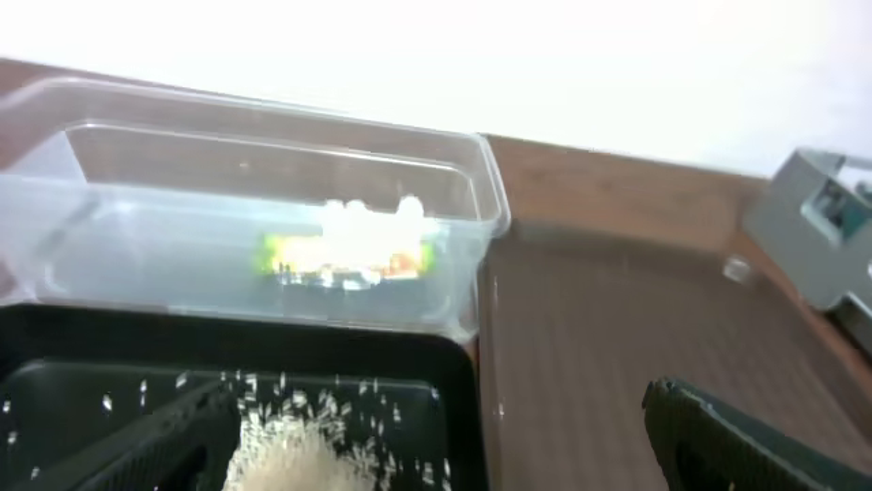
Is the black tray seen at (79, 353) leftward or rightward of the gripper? left
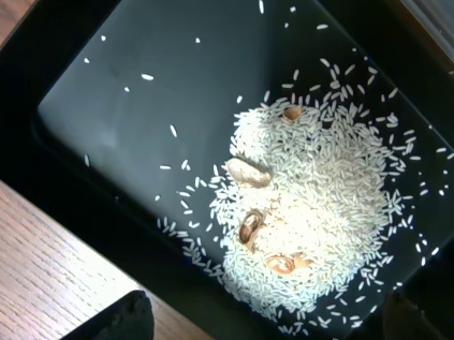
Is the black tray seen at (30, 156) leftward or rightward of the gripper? left
